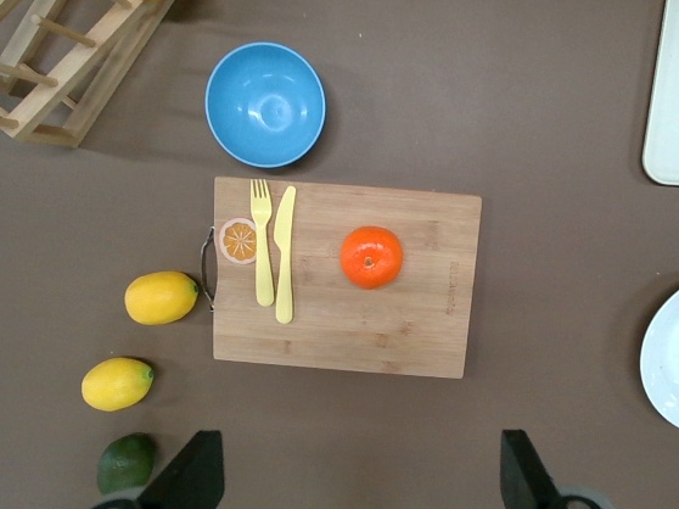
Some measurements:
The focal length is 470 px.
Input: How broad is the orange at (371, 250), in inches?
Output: 2.8 inches
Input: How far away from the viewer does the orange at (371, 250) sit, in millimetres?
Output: 535 millimetres
